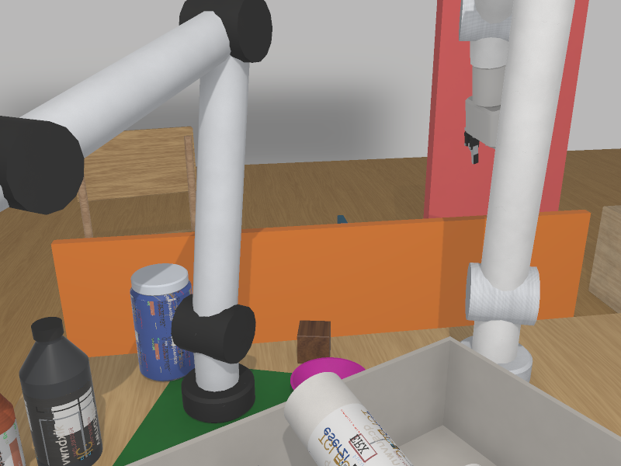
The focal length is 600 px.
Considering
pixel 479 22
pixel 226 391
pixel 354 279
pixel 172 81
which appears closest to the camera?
pixel 172 81

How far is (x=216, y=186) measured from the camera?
0.672 metres

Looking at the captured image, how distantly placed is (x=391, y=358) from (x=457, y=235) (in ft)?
1.097

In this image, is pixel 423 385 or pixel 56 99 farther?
pixel 423 385

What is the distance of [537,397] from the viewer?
0.591 metres

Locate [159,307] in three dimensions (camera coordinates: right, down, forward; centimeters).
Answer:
(-19.4, 9.6, 77.1)

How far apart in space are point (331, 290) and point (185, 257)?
0.273m

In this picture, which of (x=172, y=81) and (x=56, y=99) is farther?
(x=172, y=81)

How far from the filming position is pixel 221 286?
2.292ft

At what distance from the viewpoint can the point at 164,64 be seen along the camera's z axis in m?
0.559

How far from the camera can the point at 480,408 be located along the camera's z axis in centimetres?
66.3

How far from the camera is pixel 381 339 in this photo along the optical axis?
0.915m

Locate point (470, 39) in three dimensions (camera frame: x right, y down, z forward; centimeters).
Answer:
(23.0, -27.7, 86.3)

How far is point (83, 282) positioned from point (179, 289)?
0.333 metres

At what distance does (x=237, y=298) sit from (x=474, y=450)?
1.065 ft

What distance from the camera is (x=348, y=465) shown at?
0.457 metres

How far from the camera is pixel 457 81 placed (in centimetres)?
161.2
